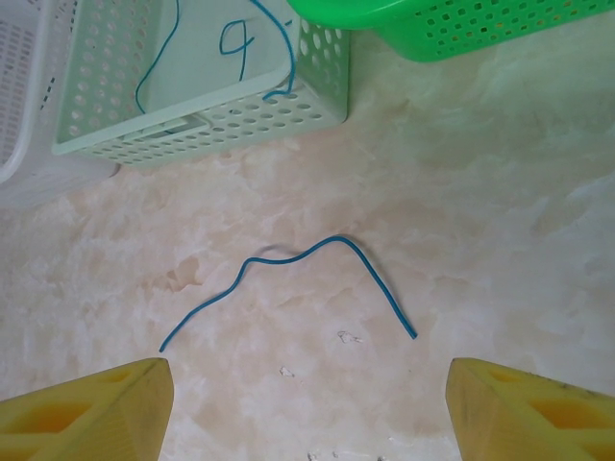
Which horizontal direction in the frame leads the white basket near (204, 110) to the bright green basket near (424, 29)? Answer: right
Vertical direction only, in the image: which way is the bright green basket near (424, 29) from the white basket near (204, 110), up or down? Answer: up
If the gripper were moved 70 mm forward, would its fingertips pass beyond the bright green basket near (424, 29)? Return a boolean. Answer: false
